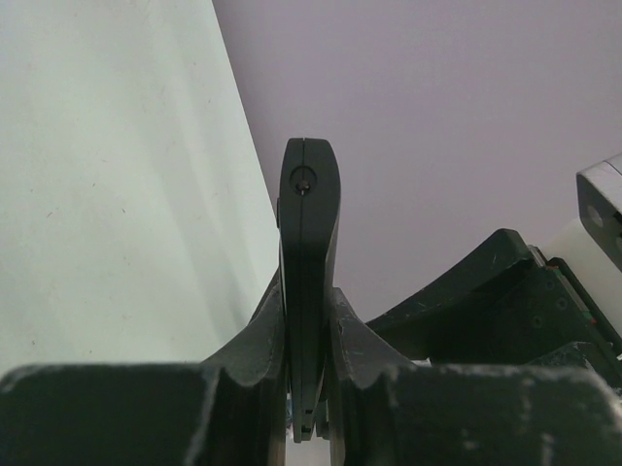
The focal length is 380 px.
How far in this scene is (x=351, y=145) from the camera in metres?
0.706

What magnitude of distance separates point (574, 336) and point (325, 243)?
0.133 metres

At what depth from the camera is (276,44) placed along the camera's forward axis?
0.660m

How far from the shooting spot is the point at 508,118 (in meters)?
0.648

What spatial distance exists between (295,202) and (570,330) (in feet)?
0.463

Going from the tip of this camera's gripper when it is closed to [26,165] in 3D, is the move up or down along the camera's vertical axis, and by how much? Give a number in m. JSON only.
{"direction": "up", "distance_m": 0.062}

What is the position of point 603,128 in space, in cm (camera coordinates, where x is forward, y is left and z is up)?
(63.3, -48.6, 18.1)

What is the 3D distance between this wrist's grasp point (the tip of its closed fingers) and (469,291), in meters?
0.093

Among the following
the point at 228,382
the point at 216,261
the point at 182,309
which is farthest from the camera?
the point at 216,261

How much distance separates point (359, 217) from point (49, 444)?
0.736 meters

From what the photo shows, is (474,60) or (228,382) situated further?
(474,60)

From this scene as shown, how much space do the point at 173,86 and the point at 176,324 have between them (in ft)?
0.877

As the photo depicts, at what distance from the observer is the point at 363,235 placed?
0.768 metres

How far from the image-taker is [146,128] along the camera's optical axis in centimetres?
36.8

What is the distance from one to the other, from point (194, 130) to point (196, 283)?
0.192 meters

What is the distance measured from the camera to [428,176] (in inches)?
27.80

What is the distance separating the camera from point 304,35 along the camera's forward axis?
25.52 inches

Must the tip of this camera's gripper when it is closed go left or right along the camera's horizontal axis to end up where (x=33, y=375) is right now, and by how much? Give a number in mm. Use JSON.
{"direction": "left", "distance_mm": 23}

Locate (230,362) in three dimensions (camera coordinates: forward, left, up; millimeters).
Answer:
(77, 17, -26)

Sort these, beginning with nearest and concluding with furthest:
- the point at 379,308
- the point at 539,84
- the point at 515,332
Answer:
the point at 515,332 < the point at 539,84 < the point at 379,308

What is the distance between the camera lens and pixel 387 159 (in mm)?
706

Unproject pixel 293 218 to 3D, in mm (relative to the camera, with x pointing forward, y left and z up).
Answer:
(85, 5, 4)

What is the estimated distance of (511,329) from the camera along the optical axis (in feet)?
0.613

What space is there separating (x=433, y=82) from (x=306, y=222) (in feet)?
2.140

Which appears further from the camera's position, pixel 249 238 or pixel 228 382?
pixel 249 238

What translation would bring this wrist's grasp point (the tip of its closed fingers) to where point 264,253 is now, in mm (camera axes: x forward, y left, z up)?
(485, 81, -12)

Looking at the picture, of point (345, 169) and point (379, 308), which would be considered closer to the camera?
point (345, 169)
